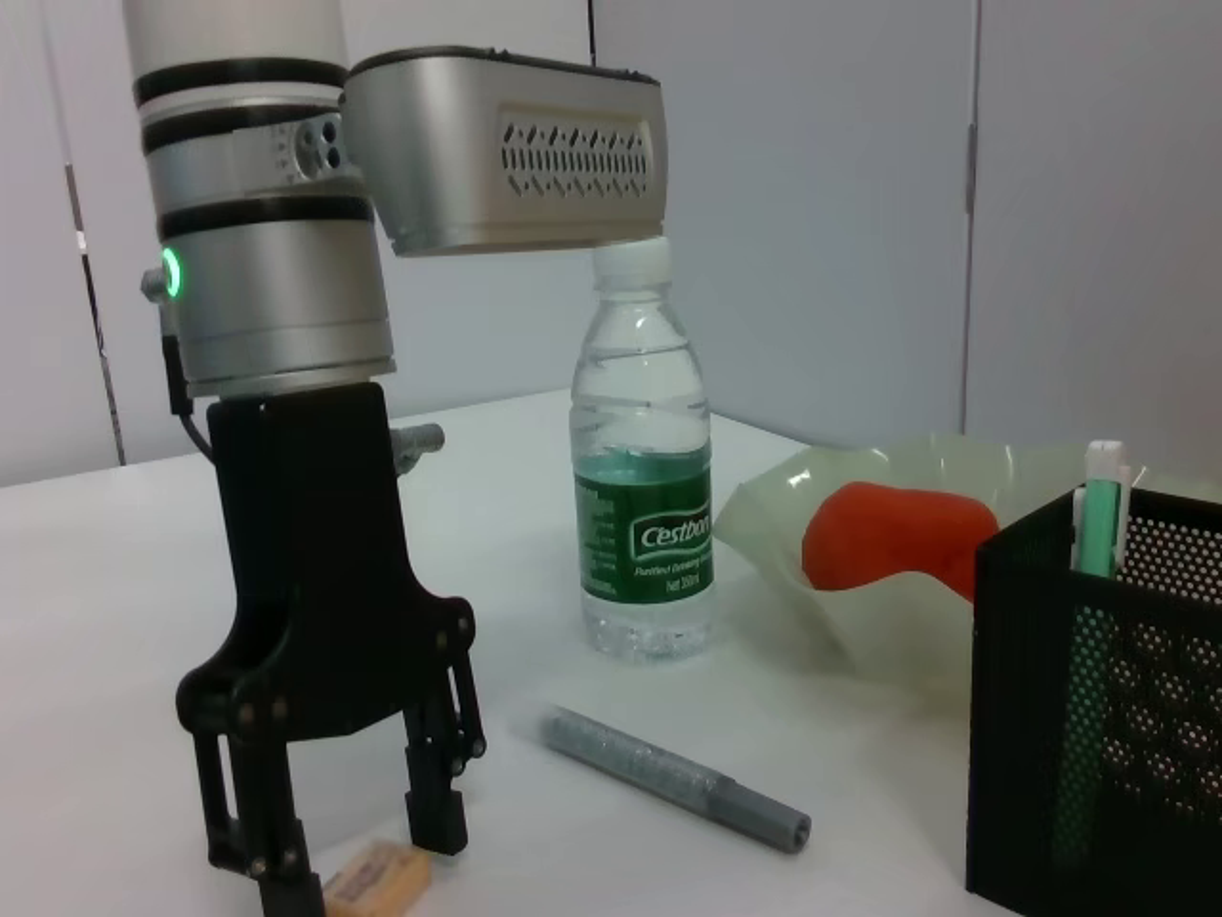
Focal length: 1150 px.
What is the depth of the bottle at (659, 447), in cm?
48.1
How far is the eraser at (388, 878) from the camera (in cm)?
33.7
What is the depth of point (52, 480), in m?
0.818
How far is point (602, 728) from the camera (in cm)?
41.8
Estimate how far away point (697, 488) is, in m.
0.481
